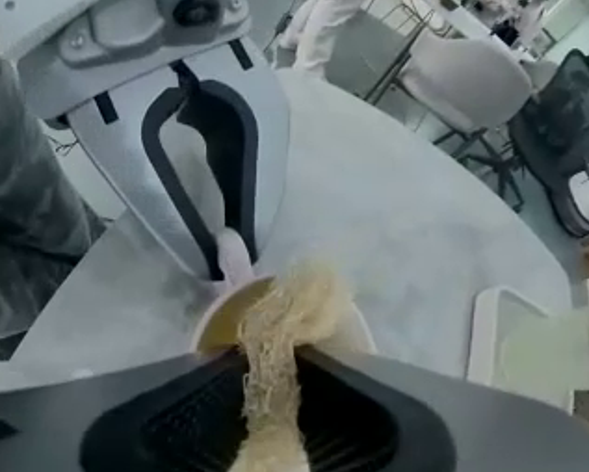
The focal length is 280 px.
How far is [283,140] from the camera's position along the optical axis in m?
0.13

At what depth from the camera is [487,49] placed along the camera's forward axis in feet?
2.09

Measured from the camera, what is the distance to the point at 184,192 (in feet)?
0.38

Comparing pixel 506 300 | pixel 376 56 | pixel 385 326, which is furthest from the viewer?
pixel 376 56

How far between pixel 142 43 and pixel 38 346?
0.627ft

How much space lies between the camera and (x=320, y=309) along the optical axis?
10.8 cm

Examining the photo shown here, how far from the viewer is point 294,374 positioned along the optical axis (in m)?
0.10

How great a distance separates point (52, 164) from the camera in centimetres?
28.7

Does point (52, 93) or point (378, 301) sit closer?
point (52, 93)

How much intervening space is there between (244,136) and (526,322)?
1.262ft

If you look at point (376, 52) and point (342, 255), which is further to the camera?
point (376, 52)

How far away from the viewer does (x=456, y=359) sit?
0.25m

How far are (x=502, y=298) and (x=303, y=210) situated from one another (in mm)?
244

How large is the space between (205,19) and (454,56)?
97.6 centimetres

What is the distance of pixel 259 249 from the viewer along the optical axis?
142 millimetres

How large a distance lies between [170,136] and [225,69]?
0.13 metres

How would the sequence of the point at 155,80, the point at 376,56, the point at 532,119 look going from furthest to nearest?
the point at 376,56, the point at 532,119, the point at 155,80

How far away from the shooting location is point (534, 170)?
1.28 meters

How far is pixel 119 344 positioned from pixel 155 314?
1.20 inches

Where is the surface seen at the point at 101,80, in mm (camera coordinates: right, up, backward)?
(-75, 59, -85)

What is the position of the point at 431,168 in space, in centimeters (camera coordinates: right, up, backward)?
(18.0, 8.5, -34.1)

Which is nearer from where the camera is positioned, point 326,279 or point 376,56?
point 326,279

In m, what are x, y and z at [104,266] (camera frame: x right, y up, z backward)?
(-0.130, -0.024, -0.171)
